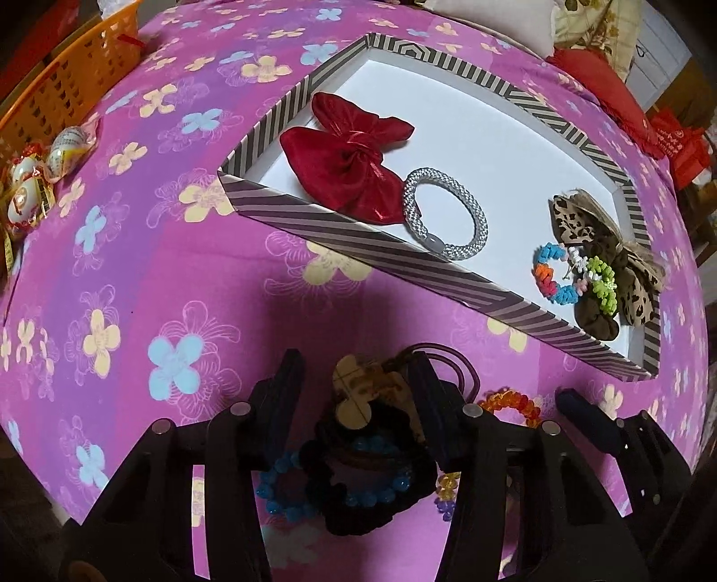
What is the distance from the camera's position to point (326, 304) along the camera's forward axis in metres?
0.137

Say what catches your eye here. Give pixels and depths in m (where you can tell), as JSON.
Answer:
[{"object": "red satin bow", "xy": [345, 156], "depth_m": 0.130}, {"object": "silver braided band", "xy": [443, 220]}, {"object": "leopard-print scrunchie bow", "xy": [596, 255]}, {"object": "blue bead bracelet", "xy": [278, 488]}, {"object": "black scrunchie", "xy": [358, 511], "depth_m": 0.099}, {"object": "multicoloured loom band", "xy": [569, 278]}]

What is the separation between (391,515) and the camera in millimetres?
101

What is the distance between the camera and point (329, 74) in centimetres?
16.0

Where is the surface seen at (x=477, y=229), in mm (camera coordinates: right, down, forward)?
(76, -40, 156)

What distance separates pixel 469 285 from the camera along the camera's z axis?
11.7 cm

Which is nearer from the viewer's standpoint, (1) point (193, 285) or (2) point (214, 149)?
(1) point (193, 285)

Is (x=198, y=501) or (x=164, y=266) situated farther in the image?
(x=164, y=266)

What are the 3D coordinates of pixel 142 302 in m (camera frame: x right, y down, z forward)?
(-0.122, 0.006, 0.125)

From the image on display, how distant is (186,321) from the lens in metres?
0.126

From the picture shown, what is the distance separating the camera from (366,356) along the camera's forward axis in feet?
0.432

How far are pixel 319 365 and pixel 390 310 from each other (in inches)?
1.77

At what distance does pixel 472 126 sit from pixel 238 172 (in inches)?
7.59

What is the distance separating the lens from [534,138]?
203mm

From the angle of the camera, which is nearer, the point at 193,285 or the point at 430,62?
the point at 193,285

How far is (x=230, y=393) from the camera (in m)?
0.119

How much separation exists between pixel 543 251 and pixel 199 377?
0.216 m

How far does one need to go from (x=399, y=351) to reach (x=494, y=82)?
10.32 inches
